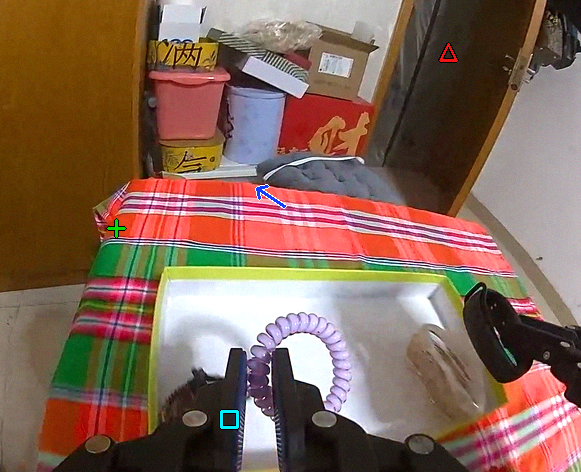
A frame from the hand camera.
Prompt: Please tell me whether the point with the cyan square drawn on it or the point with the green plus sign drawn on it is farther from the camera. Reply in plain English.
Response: That's the point with the green plus sign drawn on it.

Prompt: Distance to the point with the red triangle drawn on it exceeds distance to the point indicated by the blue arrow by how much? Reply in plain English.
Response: That's about 110.5 cm.

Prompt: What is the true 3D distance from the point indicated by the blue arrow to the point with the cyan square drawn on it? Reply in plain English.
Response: About 34.7 cm, straight-line.

